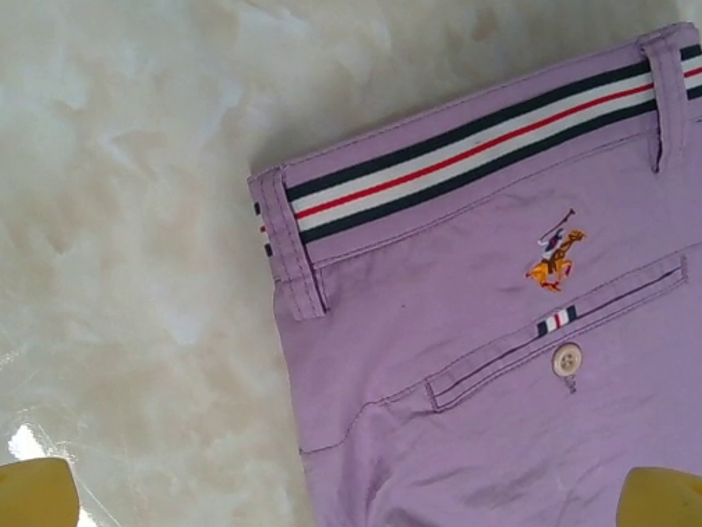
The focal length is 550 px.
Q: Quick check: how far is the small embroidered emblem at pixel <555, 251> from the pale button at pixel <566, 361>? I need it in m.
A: 0.051 metres
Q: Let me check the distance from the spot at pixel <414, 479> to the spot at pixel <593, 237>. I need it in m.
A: 0.125 metres
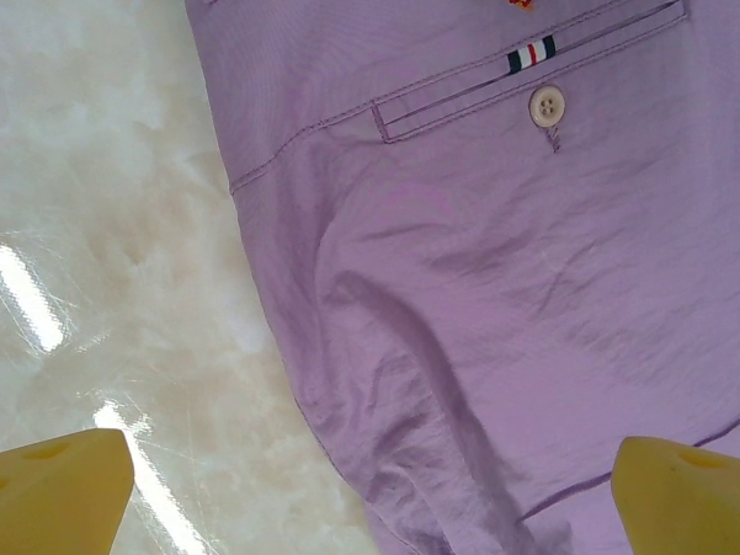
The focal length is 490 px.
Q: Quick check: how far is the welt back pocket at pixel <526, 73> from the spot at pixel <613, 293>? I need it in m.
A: 0.104 metres
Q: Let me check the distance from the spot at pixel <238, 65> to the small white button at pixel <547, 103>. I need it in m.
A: 0.118 metres
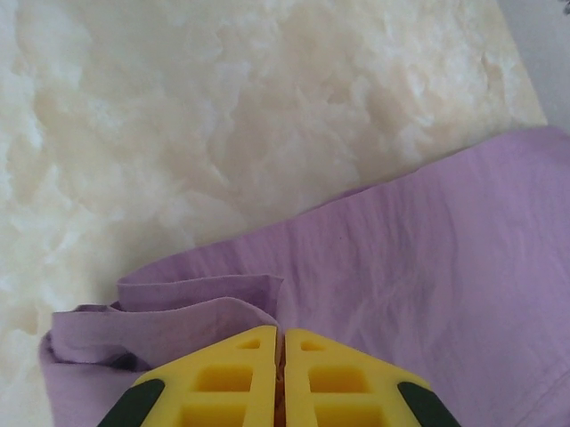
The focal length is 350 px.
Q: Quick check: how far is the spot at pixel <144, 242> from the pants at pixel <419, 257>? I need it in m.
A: 0.171 metres
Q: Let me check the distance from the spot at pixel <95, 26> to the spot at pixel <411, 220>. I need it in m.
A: 0.213 metres
